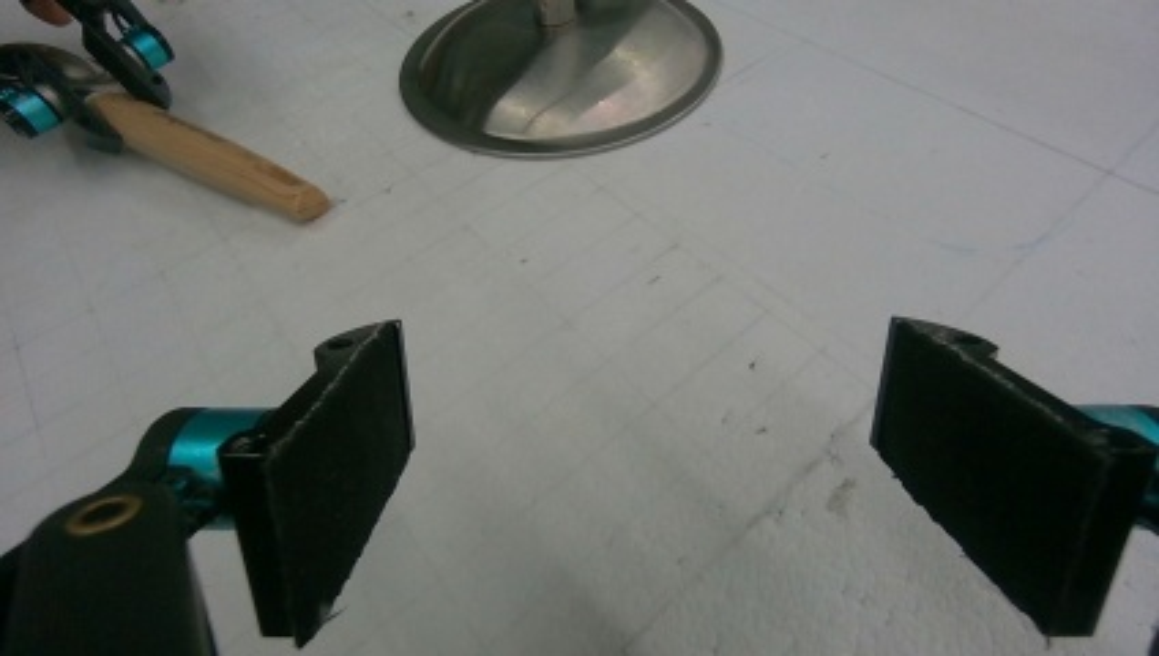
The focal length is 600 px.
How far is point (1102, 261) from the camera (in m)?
0.182
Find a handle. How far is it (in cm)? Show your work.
Location: (220, 154)
Opposite edges: (196, 182), (218, 134)
Size in pixels = √((218 - 196)² + (182 - 134)²) = 53 px
Real size ≈ 2.0 cm
Depth = focal length × real size / size in pixels = 600 × 2.0 / 53 = 22.6 cm
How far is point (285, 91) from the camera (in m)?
0.276
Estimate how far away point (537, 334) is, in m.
0.182
